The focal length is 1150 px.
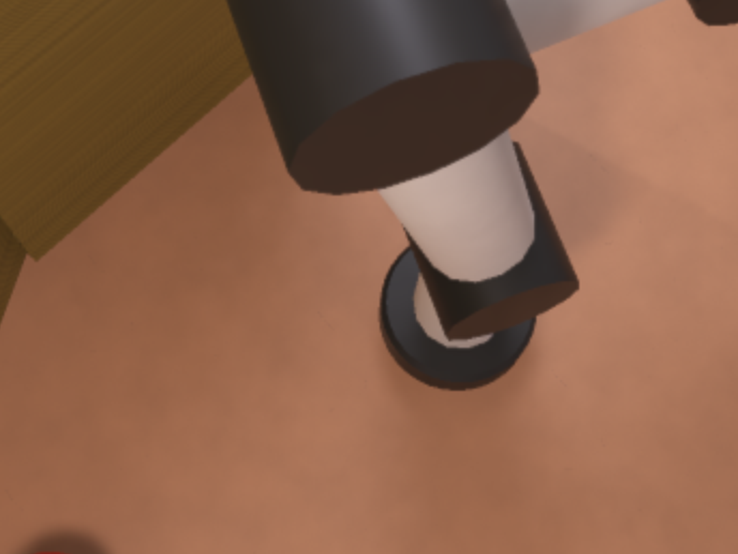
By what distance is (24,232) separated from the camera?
766mm

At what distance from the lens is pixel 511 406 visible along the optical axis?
0.798m

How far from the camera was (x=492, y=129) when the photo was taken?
1.212 ft

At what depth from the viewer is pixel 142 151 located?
813mm

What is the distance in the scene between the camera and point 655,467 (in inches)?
31.06

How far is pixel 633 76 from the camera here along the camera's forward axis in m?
0.877

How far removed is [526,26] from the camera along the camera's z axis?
379 mm

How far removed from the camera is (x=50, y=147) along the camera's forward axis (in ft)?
2.319

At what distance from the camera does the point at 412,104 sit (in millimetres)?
328
